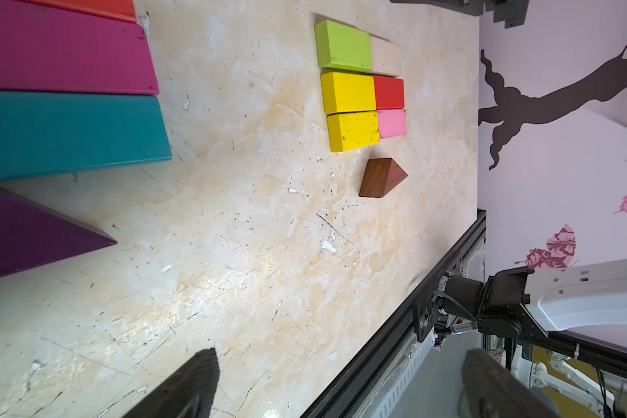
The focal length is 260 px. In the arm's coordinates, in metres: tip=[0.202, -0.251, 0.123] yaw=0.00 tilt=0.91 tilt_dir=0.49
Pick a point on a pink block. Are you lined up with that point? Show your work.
Pink block: at (27, 46)
Going straight down, the gripper lands at: (207, 291)
Gap right in the picture ≈ -0.068 m
Gap up in the picture ≈ 0.109 m
Picture right, in the arm's axes = (cos(yaw), sin(yaw)) = (cos(0.00), sin(0.00)) = (1.000, 0.000)
Picture up, in the arm's axes = (-sin(yaw), cos(yaw)) = (0.000, 1.000)
Move = gap right · picture right + gap up · picture up = -0.068 · (1.000, 0.000) + 0.109 · (0.000, 1.000) = (-0.068, 0.109) m
New position = tip + move = (0.202, -0.251) + (-0.068, 0.109) = (0.134, -0.142) m
Length of the move = √((-0.068)² + 0.109²) = 0.128 m
Lined up (within 0.02 m)? 0.128 ≥ 0.02, so no
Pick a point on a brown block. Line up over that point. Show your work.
Brown block: at (385, 175)
Going straight down, the gripper lands at: (207, 291)
Gap right in the picture ≈ 0.166 m
Gap up in the picture ≈ 0.076 m
Picture right, in the arm's axes = (cos(yaw), sin(yaw)) = (cos(0.00), sin(0.00)) = (1.000, 0.000)
Picture up, in the arm's axes = (-sin(yaw), cos(yaw)) = (0.000, 1.000)
Move = gap right · picture right + gap up · picture up = 0.166 · (1.000, 0.000) + 0.076 · (0.000, 1.000) = (0.166, 0.076) m
New position = tip + move = (0.202, -0.251) + (0.166, 0.076) = (0.368, -0.175) m
Length of the move = √(0.166² + 0.076²) = 0.183 m
Lined up to begin with (within 0.02 m)? 0.183 ≥ 0.02, so no
